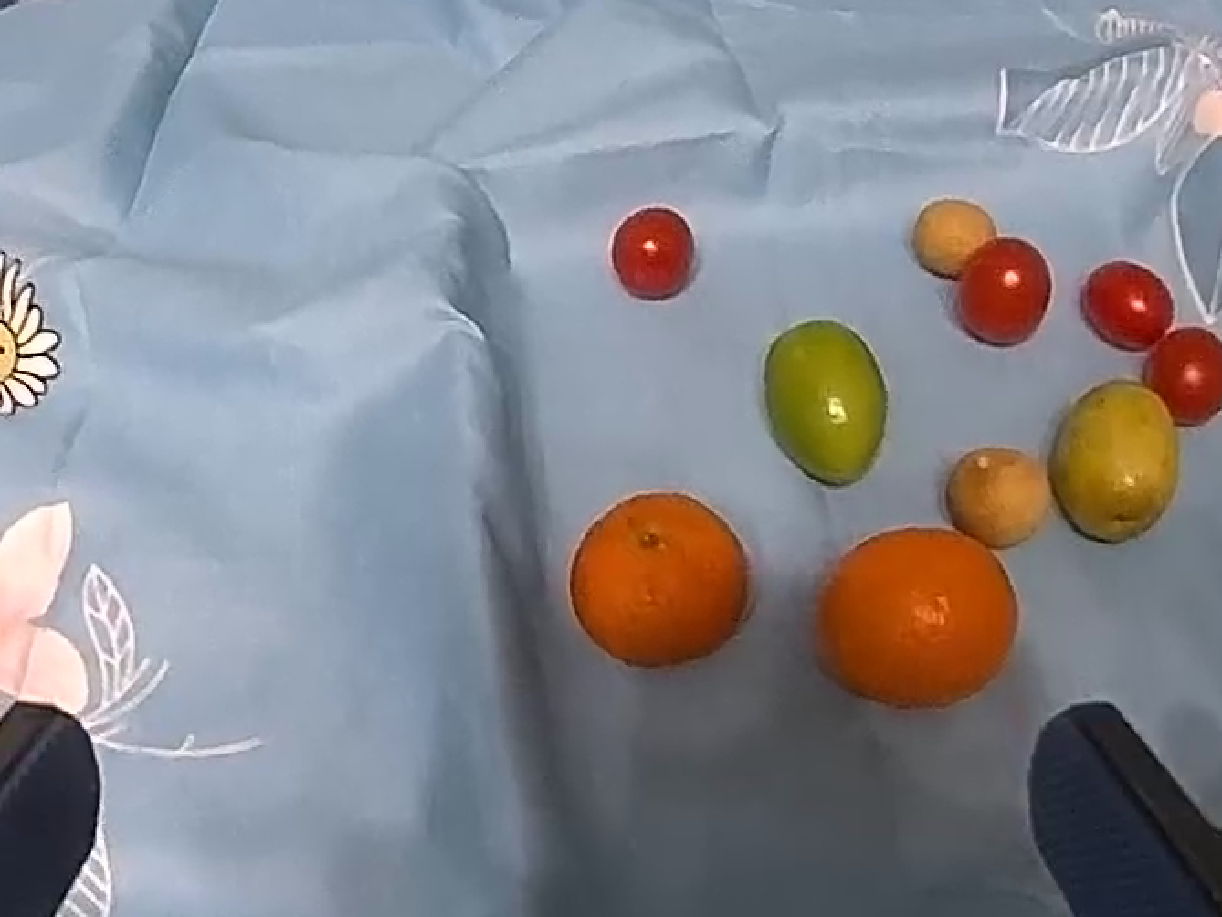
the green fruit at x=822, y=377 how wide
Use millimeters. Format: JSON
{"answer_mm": 32}
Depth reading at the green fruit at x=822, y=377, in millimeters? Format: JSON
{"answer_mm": 294}
